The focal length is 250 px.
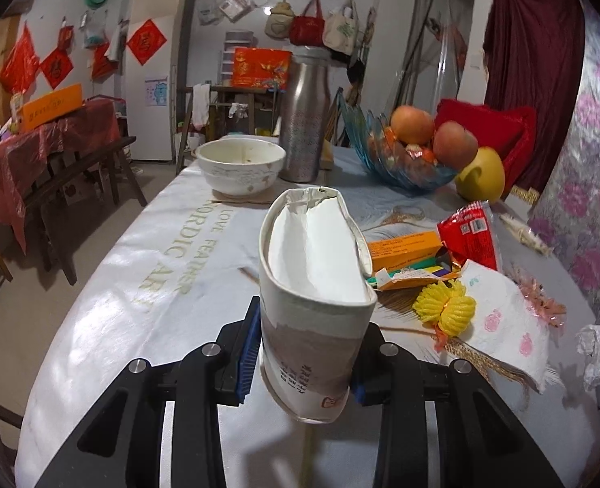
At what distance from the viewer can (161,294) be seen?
0.590 ft

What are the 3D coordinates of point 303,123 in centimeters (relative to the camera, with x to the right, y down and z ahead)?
(0.5, -17.3, 33.1)

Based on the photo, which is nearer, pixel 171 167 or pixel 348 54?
pixel 348 54

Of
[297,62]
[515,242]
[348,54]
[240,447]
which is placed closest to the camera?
[240,447]

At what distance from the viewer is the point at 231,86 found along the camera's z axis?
157.9cm

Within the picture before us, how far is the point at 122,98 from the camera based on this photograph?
1.73 m

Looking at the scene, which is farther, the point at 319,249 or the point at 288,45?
the point at 288,45

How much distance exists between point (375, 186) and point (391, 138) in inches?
3.55

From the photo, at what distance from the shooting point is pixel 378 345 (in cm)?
7.5

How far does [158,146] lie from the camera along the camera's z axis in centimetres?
193.1

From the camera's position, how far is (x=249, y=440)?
4.26 inches

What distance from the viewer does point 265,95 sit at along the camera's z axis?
1.63 m

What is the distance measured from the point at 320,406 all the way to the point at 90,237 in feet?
5.57

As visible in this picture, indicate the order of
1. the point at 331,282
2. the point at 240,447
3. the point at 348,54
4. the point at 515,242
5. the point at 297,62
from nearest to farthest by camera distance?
the point at 331,282, the point at 240,447, the point at 297,62, the point at 515,242, the point at 348,54

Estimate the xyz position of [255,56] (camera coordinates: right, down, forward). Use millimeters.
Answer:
(-337, -1385, 1449)

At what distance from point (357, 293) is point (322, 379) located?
0.104ft

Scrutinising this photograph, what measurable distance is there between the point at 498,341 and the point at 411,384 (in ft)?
0.64

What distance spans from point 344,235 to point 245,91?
1.93m

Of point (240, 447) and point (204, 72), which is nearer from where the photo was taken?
point (240, 447)

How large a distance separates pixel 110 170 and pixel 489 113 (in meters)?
2.13

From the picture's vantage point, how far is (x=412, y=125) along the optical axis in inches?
14.39

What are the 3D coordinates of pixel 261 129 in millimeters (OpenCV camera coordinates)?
(-318, -942, 1885)

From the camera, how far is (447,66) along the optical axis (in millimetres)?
989
